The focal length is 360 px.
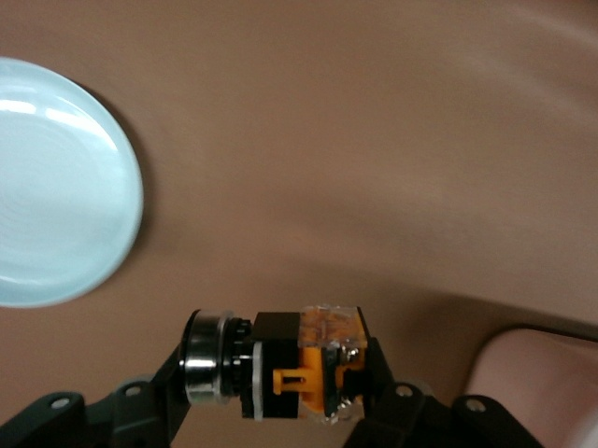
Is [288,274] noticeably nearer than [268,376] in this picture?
No

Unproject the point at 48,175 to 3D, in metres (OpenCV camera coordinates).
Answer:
(-0.199, -0.041, 0.282)

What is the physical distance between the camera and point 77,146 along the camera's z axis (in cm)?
28.0

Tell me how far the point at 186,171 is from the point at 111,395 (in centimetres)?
21.6

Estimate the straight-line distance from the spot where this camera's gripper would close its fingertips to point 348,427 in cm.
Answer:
24.4

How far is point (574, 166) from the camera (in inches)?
13.61

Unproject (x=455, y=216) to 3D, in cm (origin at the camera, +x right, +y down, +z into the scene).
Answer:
(14.4, -1.1, 33.8)

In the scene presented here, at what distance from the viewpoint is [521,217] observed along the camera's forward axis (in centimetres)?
34.7

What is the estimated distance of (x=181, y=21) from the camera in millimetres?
282

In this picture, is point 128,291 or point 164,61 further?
point 128,291

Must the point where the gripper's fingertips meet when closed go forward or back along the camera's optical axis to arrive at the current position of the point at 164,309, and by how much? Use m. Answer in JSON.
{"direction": "forward", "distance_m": 0.151}

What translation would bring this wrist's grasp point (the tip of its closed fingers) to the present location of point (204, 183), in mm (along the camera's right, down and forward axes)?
(-72, -100, 139)

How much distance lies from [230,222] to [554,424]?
285 millimetres

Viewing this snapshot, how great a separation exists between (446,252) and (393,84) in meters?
0.161

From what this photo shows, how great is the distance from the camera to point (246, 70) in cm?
29.4

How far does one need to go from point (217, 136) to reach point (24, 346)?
0.242 m

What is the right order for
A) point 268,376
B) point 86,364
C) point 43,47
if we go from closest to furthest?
point 268,376 < point 43,47 < point 86,364

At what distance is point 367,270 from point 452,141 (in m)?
0.140

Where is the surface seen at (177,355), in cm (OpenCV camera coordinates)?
(-4.6, 4.7, 13.4)

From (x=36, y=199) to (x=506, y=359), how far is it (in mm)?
425

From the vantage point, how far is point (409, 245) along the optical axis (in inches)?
13.25

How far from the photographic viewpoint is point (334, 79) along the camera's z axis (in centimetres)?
30.4

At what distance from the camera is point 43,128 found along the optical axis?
0.276m

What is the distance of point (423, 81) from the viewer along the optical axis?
0.314m

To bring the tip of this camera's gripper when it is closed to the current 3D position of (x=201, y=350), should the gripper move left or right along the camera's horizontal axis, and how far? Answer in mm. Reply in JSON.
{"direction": "left", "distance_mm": 25}

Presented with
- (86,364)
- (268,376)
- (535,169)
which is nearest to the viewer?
(268,376)
